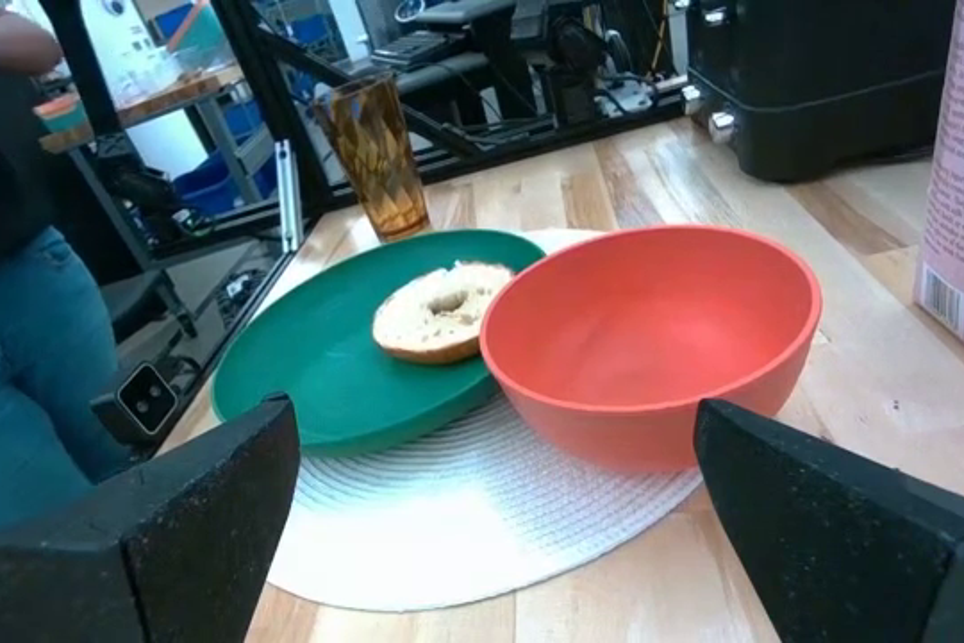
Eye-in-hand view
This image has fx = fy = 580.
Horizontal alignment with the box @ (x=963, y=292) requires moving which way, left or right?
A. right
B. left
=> A
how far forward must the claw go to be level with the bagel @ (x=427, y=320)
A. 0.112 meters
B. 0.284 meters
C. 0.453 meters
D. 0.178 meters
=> B
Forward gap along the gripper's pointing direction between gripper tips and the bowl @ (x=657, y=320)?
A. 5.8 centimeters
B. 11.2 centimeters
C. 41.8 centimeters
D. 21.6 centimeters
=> D
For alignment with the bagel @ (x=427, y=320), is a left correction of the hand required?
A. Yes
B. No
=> A
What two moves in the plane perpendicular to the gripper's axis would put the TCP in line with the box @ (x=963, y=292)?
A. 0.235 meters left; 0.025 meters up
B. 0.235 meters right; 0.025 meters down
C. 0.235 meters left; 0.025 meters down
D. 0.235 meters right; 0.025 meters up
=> B
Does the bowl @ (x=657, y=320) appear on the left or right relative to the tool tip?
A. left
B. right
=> B
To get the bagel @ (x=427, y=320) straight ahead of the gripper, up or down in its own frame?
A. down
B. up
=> A
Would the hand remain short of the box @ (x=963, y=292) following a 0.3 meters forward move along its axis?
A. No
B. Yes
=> A
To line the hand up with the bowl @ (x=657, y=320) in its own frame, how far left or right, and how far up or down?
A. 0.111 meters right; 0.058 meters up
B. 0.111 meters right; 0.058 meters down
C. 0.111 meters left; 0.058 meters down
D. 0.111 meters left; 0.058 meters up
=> B
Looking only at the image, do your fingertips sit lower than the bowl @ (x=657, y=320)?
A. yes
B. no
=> A
